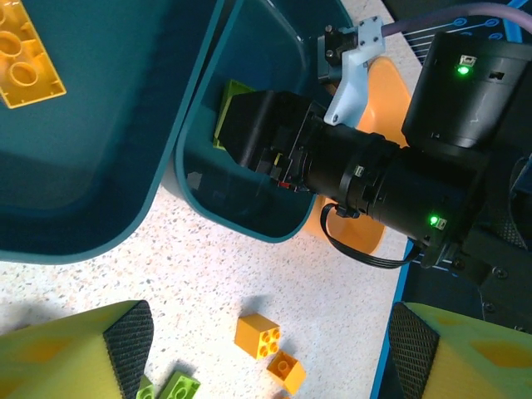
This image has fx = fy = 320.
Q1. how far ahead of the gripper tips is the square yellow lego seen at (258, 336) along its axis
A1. about 6.8 inches

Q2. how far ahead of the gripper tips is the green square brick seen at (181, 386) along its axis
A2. about 5.0 inches

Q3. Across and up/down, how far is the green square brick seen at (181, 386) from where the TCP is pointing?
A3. 3.4 inches left; 9.1 inches down

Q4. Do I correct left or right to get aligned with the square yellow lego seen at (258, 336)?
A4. left

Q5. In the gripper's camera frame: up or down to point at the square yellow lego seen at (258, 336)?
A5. down

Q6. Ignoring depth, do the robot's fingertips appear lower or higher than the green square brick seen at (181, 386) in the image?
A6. higher

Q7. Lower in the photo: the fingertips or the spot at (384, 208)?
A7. the fingertips

